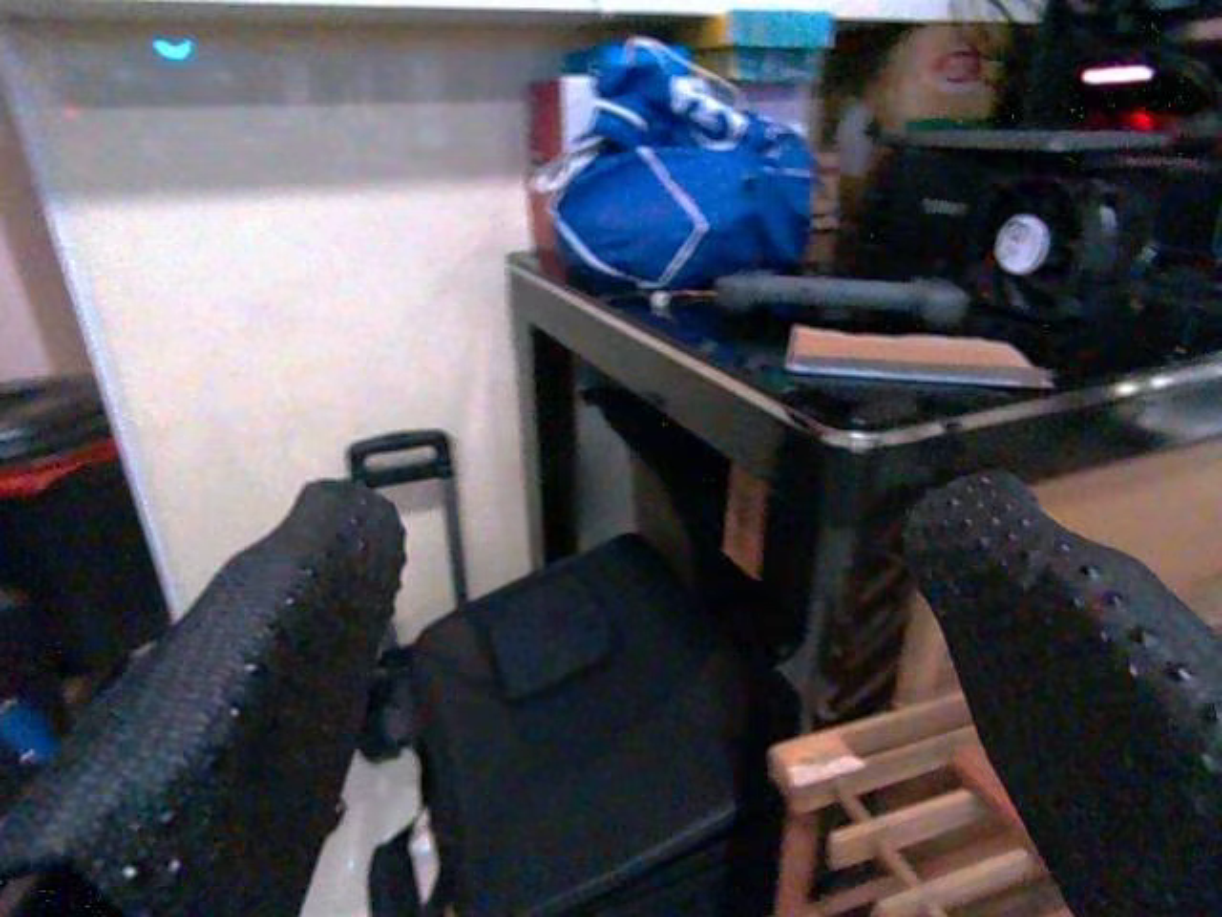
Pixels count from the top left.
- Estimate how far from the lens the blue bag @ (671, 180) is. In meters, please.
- I'd say 0.731 meters.
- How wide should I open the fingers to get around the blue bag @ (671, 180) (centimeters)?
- It's about 26.9 centimeters across.
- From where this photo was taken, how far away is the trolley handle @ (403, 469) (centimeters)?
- About 100.6 centimeters from the camera.
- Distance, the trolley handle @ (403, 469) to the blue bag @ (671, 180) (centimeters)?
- 51.0 centimeters or so.
